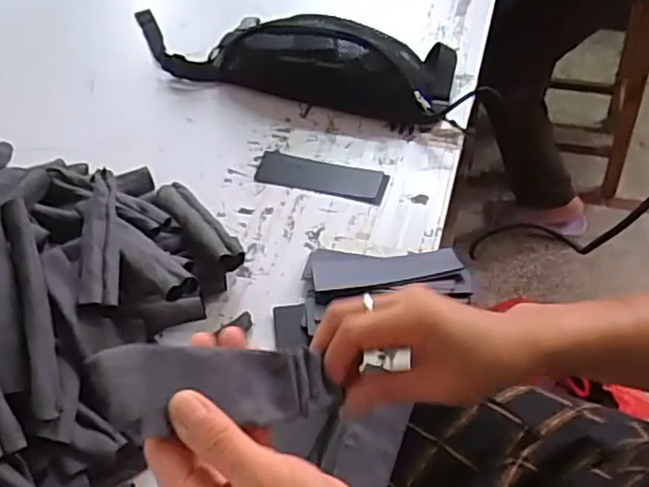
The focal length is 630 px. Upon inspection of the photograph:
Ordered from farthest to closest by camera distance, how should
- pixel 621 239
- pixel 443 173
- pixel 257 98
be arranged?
1. pixel 621 239
2. pixel 257 98
3. pixel 443 173

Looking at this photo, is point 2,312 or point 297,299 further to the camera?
point 297,299

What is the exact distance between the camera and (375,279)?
2.114ft

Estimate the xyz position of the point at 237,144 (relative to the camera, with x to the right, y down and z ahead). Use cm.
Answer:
(-11.1, -12.6, 80.8)

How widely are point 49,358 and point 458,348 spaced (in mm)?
334

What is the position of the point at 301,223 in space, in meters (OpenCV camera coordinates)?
(-0.026, -0.023, 0.719)

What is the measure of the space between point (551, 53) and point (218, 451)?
1303 millimetres

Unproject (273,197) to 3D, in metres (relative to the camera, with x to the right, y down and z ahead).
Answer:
(-0.060, -0.054, 0.745)

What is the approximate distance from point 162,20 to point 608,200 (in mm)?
1226

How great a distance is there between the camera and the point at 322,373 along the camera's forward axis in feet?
1.258

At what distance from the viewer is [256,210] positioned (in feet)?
2.404

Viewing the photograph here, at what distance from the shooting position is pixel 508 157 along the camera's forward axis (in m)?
1.640

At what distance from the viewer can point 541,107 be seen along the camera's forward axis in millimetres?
1534

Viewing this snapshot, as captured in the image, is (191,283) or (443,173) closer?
(191,283)

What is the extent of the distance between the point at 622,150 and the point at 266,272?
1218 millimetres

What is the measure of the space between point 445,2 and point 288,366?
30.24 inches

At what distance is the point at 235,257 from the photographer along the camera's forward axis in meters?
0.614

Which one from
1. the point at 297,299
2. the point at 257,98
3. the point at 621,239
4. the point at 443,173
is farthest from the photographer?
the point at 621,239

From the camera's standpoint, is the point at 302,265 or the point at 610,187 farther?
the point at 610,187

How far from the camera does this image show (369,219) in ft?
2.343

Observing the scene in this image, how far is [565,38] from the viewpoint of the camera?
1346 mm

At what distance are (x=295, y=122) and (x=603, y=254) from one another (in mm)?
1032

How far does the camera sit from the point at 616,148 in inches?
61.40
